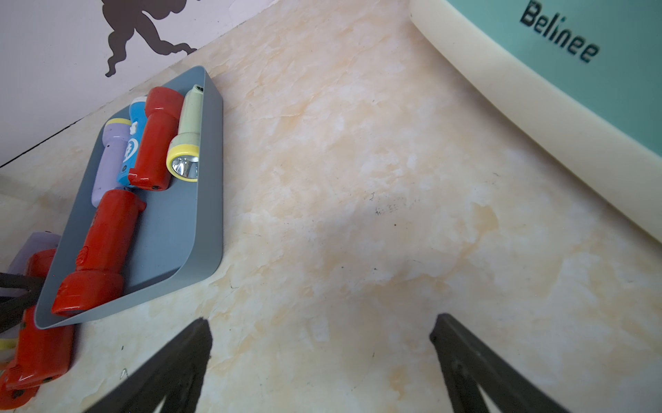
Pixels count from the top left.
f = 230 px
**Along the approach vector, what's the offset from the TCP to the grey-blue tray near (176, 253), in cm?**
Around 13 cm.

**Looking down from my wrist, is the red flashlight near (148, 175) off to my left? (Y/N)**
Y.

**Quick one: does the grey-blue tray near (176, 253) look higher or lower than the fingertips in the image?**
Higher.

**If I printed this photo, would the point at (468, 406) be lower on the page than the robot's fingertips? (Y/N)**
Y.

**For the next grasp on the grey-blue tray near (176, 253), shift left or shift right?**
Left.

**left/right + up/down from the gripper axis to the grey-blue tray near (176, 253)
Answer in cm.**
16 cm left, 7 cm down.

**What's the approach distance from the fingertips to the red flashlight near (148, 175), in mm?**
Around 188 mm.

